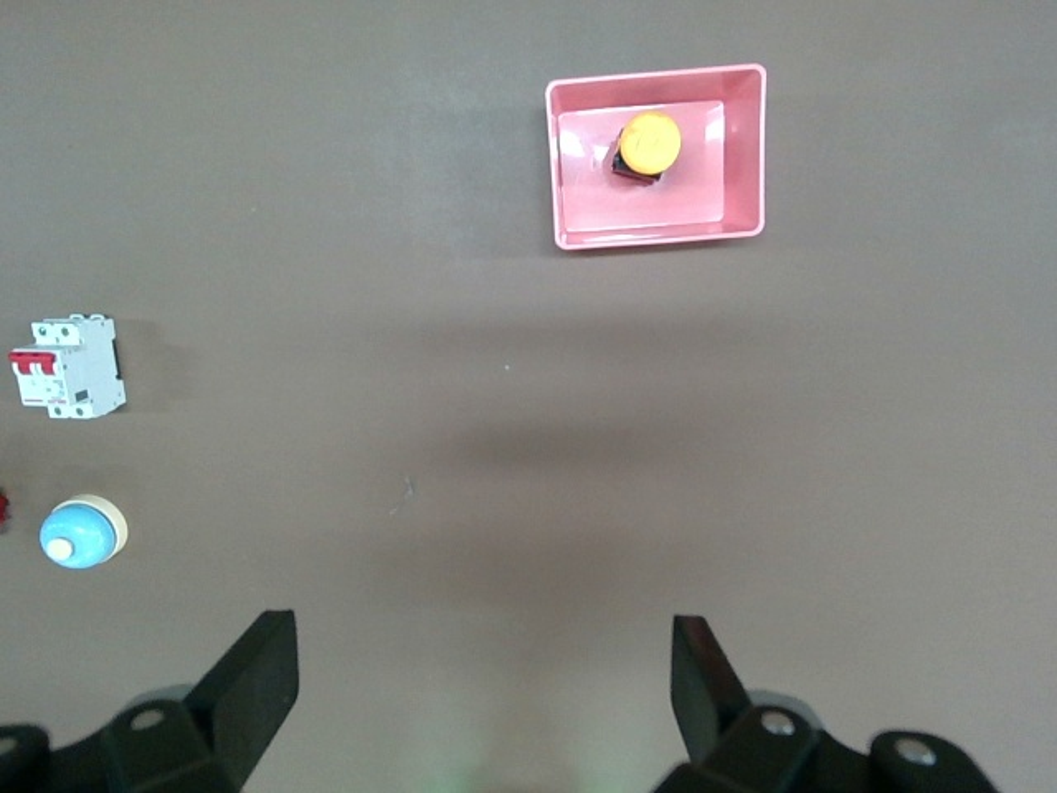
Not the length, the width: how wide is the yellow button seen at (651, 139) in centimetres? 3.8 centimeters.
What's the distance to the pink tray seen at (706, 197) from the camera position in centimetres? 49.7 centimeters.
